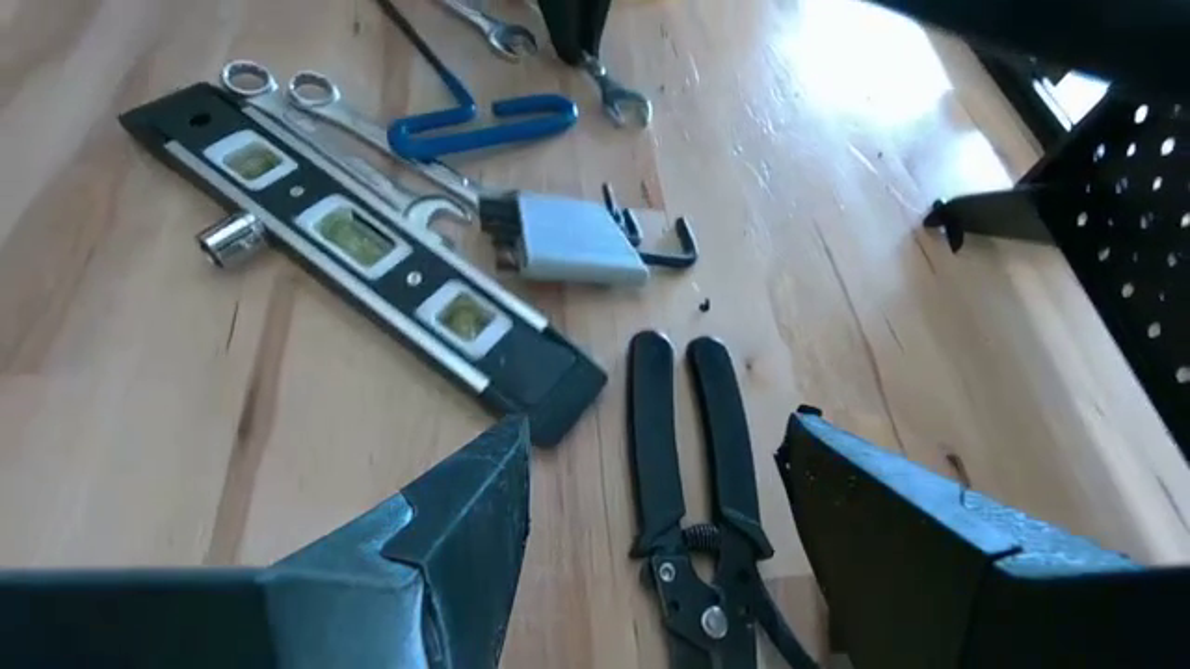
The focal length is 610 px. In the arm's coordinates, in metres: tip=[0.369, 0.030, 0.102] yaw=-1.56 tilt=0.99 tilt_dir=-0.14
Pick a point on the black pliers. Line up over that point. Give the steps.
Black pliers: at (731, 456)
Where the gripper would land: (564, 583)
Error right in the image ≈ 0.060 m
Error up in the image ≈ 0.046 m
Image right, in the arm's axes = (cos(yaw), sin(yaw)) = (cos(-1.56), sin(-1.56)) = (0.011, -1.000)
Image up, in the arm's axes = (-sin(yaw), cos(yaw)) = (1.000, 0.011)
Move = error right · image right + error up · image up = 0.060 · (0.011, -1.000) + 0.046 · (1.000, 0.011) = (0.047, -0.059) m
New position = tip + move = (0.369, 0.030) + (0.047, -0.059) = (0.416, -0.029) m
Length of the move = √(0.047² + (-0.059)²) = 0.075 m
Lined up already (within 0.02 m)? 0.075 ≥ 0.02, so no
